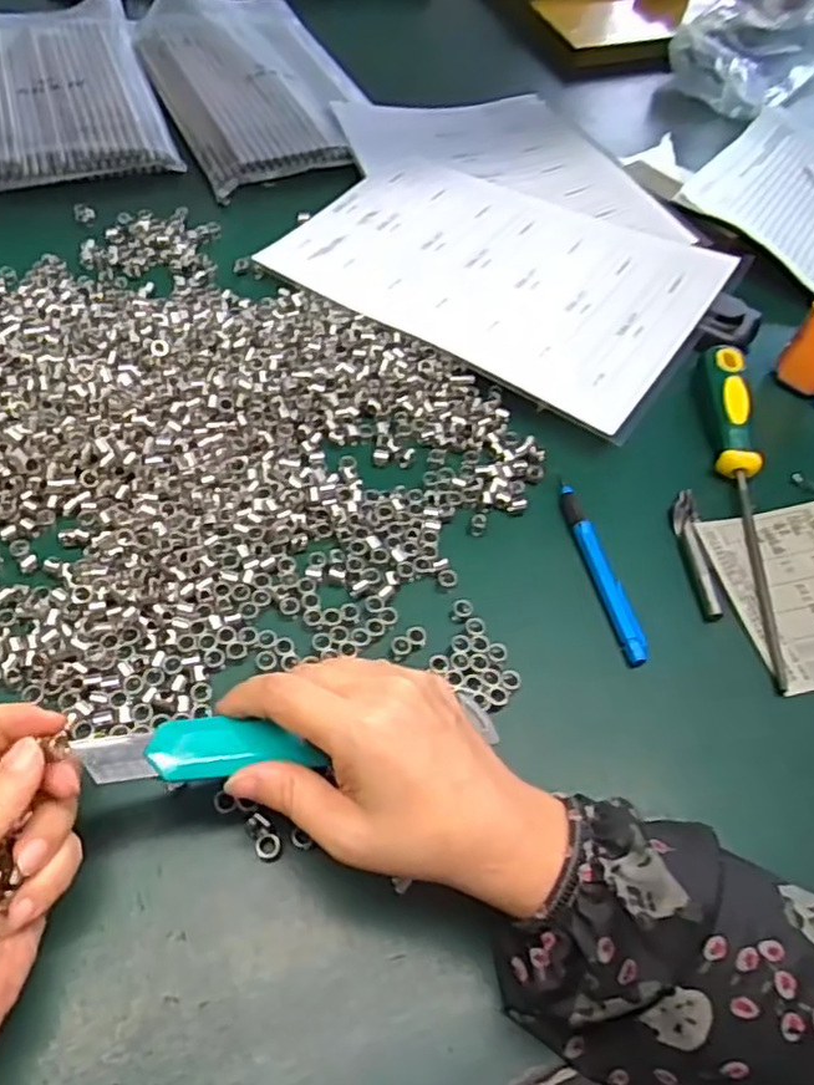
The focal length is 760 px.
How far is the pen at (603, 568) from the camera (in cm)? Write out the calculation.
Edge pixels: (563, 485), (642, 665)
Actual size across the line of sight ≈ 11.0 cm
Apparent size = √((642 − 563)² + (665 − 485)²) = 197 px
Distance = focal length × actual size ÷ apparent size = 760 × 11.0 ÷ 197 = 42.4 cm
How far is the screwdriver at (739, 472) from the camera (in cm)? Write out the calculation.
Edge pixels: (723, 344), (776, 690)
Actual size across the line of sight ≈ 20.8 cm
Apparent size = √((776 − 723)² + (690 − 344)²) = 350 px
Distance = focal length × actual size ÷ apparent size = 760 × 20.8 ÷ 350 = 45.2 cm
